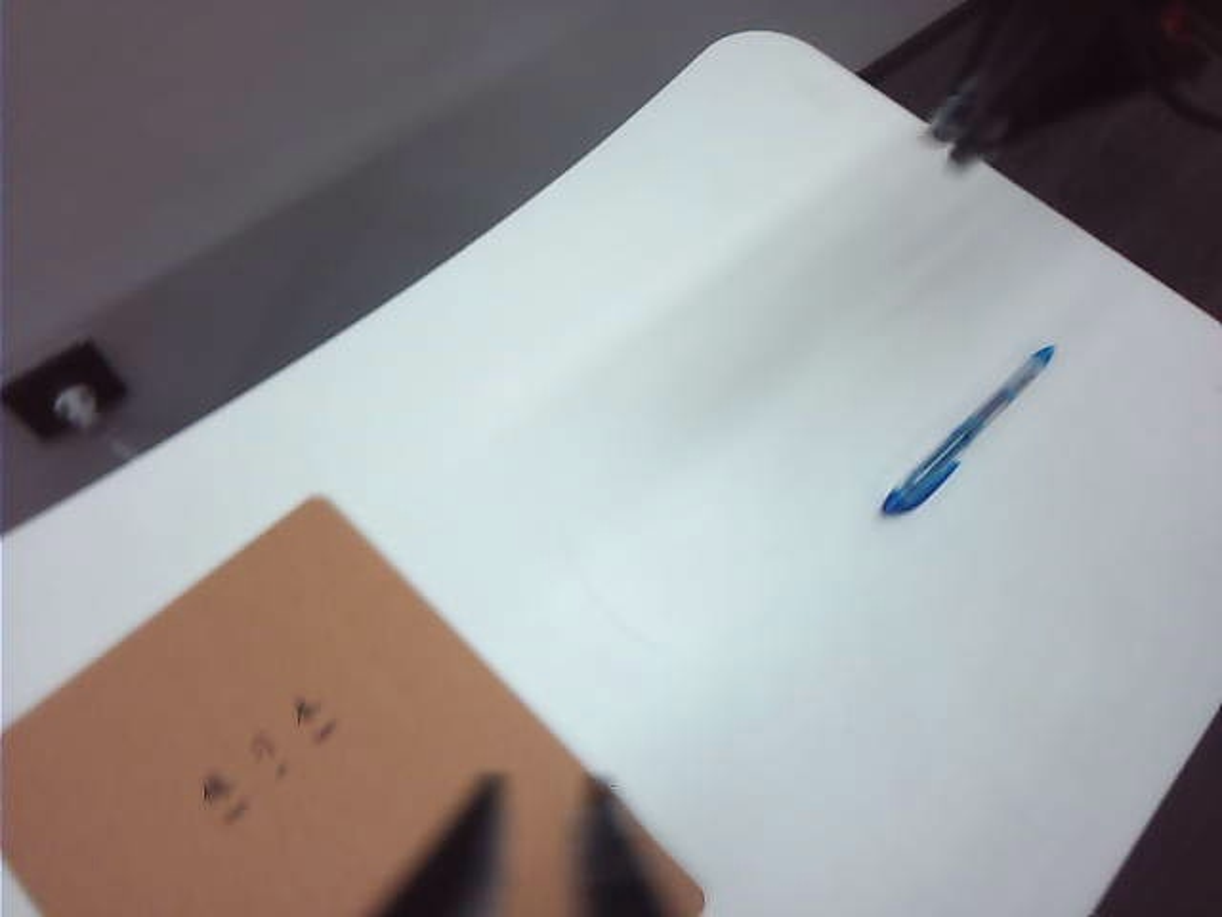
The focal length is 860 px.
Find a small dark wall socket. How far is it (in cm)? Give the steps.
Position in the image: (69, 390)
Edge pixels: (44, 363), (86, 427)
Apparent span = √((86 − 44)² + (427 − 363)²) = 77 px
Actual span ≈ 7.3 cm
Distance from the camera = focal length × actual span ÷ apparent span = 860 × 7.3 ÷ 77 = 81.5 cm
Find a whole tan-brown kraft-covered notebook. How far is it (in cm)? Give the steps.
Position in the image: (277, 746)
Edge pixels: (37, 708), (524, 708)
Apparent span = 524 − 37 = 487 px
Actual span ≈ 20.4 cm
Distance from the camera = focal length × actual span ÷ apparent span = 860 × 20.4 ÷ 487 = 36.0 cm
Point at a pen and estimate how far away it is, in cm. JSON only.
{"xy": [940, 467], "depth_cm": 44.9}
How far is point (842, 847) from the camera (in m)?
0.363
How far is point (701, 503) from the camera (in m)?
0.436
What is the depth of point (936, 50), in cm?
161.3
